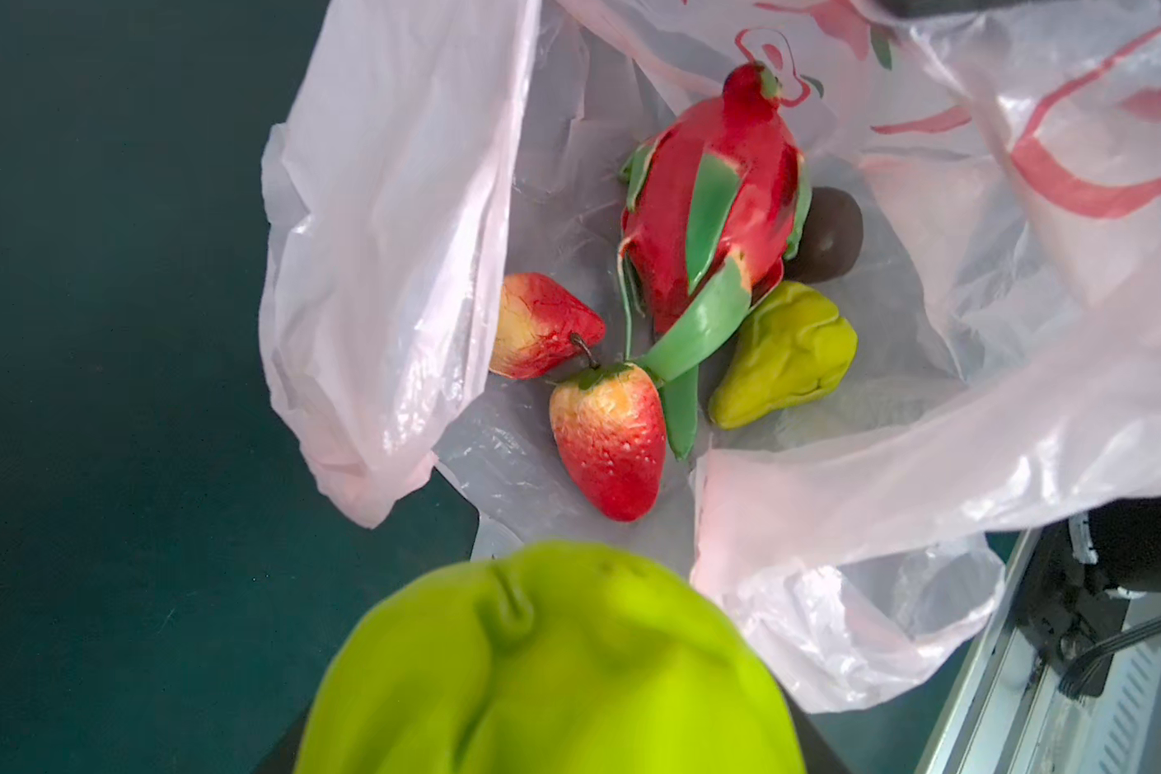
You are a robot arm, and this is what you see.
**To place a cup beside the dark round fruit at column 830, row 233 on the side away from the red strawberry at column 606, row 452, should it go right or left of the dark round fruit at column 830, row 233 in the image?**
right

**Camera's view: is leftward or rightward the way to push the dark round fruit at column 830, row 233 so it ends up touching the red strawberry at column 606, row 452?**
leftward

